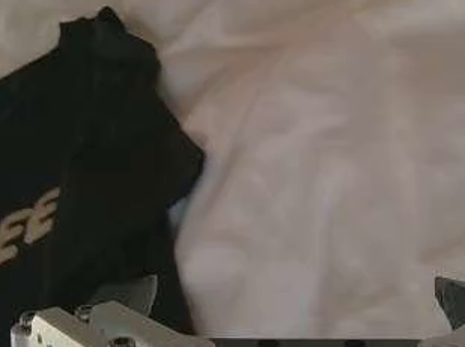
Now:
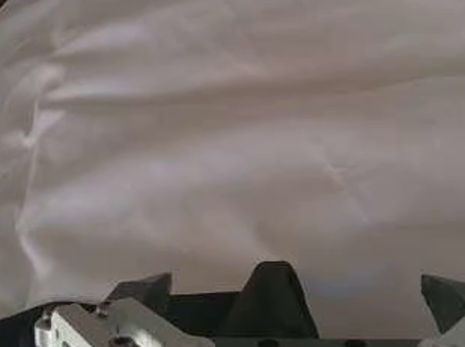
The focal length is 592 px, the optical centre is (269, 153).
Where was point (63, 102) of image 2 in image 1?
out of view
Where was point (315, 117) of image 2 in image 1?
out of view
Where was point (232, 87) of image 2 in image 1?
out of view
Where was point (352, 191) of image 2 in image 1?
out of view
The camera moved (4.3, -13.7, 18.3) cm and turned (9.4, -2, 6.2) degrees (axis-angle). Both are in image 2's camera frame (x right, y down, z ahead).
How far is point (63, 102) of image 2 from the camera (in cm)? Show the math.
In image 1: out of view, so can't triangulate
Depth ≈ 59.0 cm
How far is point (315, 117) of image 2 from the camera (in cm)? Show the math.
In image 1: out of view, so can't triangulate
Depth ≈ 32.7 cm
